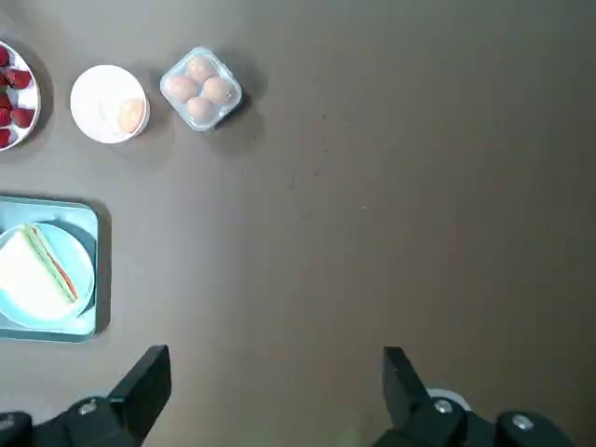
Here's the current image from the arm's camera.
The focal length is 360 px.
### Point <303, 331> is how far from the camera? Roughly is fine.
648 millimetres

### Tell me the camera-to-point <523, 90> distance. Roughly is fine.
601 millimetres

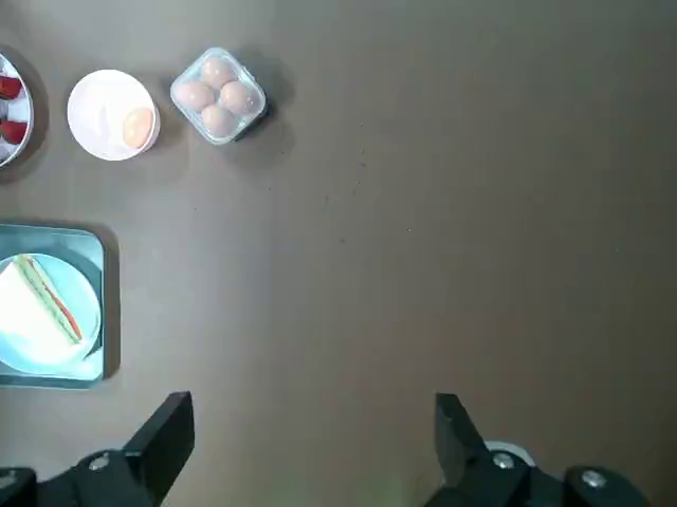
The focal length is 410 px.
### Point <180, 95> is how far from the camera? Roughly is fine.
534 millimetres

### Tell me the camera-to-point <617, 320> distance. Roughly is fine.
634 millimetres

